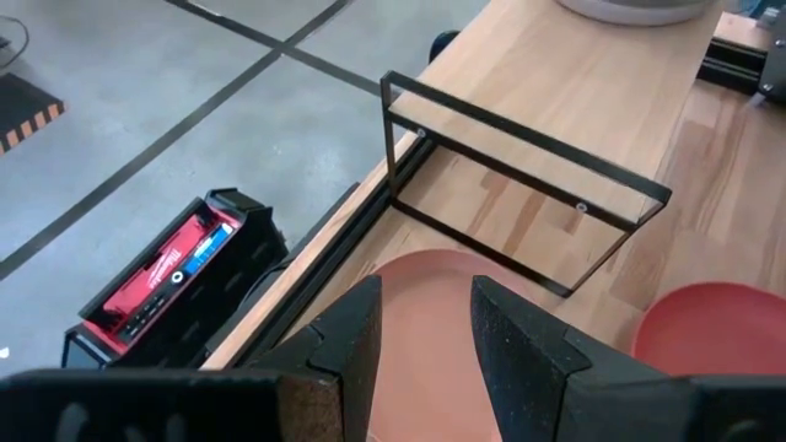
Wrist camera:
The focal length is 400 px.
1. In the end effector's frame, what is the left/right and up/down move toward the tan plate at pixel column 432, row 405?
Right by 2.1 cm / down by 20.5 cm.
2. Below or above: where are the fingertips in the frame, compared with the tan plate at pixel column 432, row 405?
Above.
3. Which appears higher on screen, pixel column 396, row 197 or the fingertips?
Pixel column 396, row 197.
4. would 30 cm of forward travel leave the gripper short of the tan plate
No.
